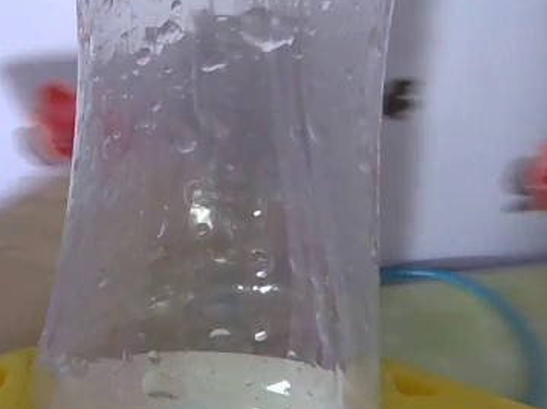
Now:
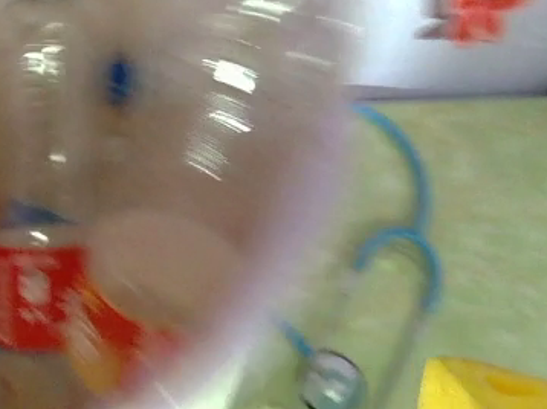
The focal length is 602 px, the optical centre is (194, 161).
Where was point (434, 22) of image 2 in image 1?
[519, 198]
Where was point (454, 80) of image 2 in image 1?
out of view
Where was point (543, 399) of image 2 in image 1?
on the gripper
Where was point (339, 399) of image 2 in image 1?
out of view
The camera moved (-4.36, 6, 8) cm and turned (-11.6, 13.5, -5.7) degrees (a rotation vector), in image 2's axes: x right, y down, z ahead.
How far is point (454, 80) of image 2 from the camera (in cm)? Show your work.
Same point in image 1: out of view, so can't triangulate
Depth by eye: about 57.0 cm
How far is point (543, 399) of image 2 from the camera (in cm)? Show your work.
Same point in image 1: it moves with the camera, so can't triangulate
Depth by eye: about 7.3 cm
